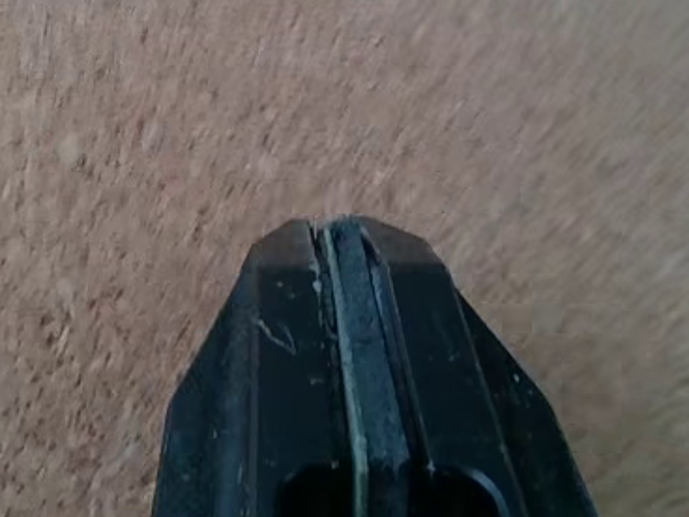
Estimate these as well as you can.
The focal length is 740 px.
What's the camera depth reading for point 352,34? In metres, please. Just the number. 0.140
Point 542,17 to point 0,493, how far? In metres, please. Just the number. 0.132
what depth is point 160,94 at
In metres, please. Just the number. 0.126
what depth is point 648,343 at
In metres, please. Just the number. 0.132
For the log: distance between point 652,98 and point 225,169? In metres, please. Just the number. 0.088
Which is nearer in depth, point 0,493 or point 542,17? point 0,493
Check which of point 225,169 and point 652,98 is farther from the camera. point 652,98
